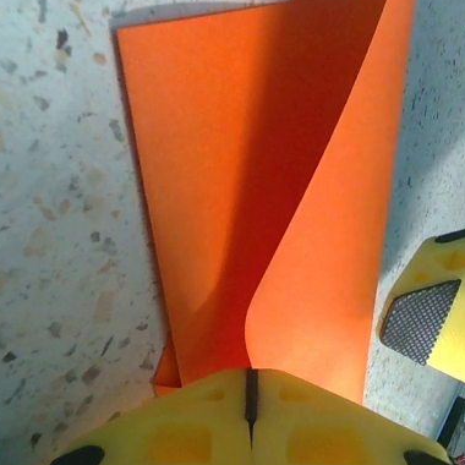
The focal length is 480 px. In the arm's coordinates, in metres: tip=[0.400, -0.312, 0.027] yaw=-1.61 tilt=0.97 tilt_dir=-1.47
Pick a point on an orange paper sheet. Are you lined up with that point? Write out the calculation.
Orange paper sheet: at (266, 108)
Where the gripper would land, going straight down: (197, 369)
Offset right in the picture ~ 0.011 m
Offset up in the picture ~ 0.054 m
Picture right, in the arm's axes = (cos(yaw), sin(yaw)) = (cos(-1.61), sin(-1.61)) = (-0.039, -0.999)
Picture up, in the arm's axes = (-sin(yaw), cos(yaw)) = (0.999, -0.039)
Move = offset right * picture right + offset up * picture up = 0.011 * (-0.039, -0.999) + 0.054 * (0.999, -0.039) = (0.054, -0.013) m
New position = tip + move = (0.400, -0.312) + (0.054, -0.013) = (0.454, -0.325) m
Distance to move = sqrt(0.054**2 + (-0.013)**2) = 0.056 m
Lined up (within 0.02 m)? 0.056 >= 0.02, so no
